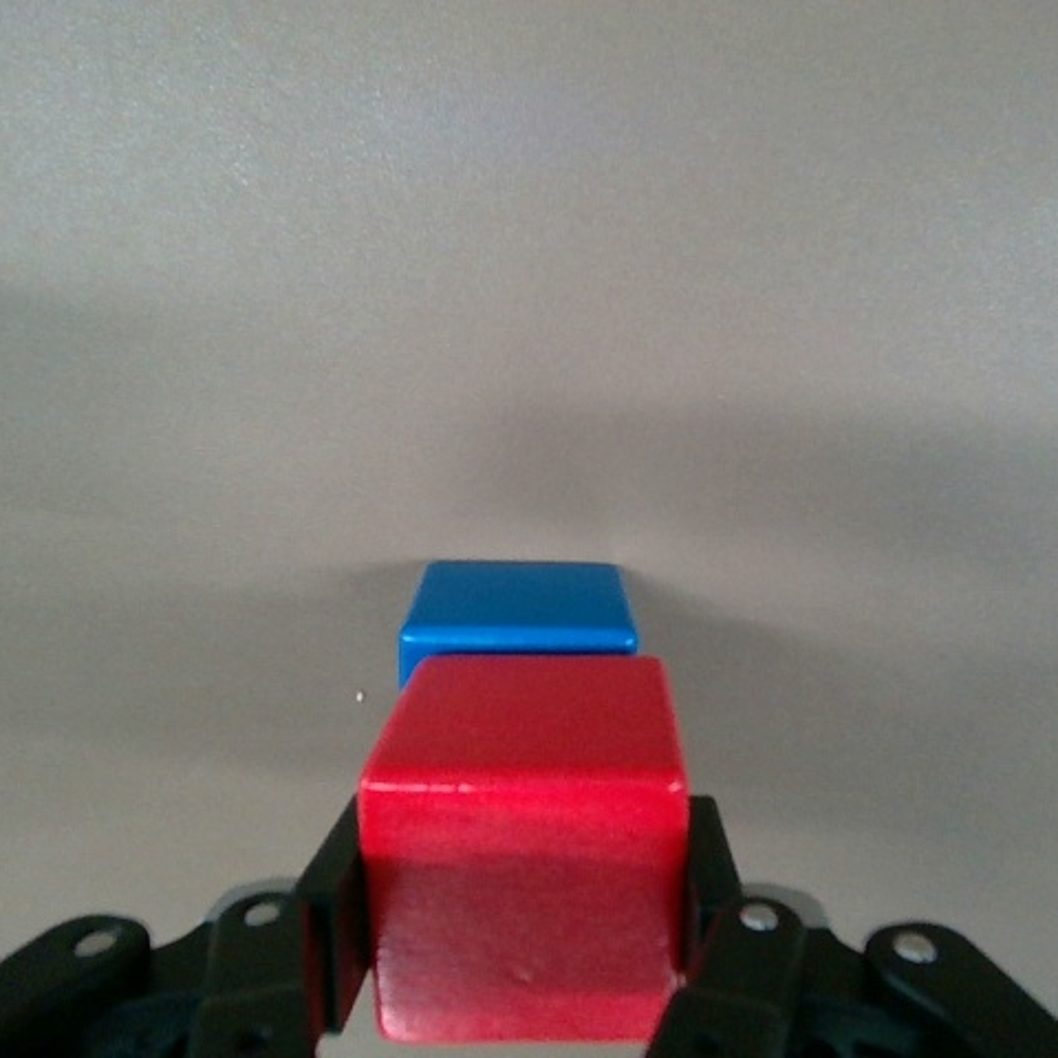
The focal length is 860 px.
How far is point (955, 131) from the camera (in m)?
0.199
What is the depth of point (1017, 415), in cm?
21.7
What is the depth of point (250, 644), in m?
0.226
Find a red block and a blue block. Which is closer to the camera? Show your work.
Red block: at (525, 787), depth ≈ 13.0 cm
Blue block: at (474, 607), depth ≈ 19.0 cm
Comparison: 13.0 < 19.0
Closer to the camera: red block
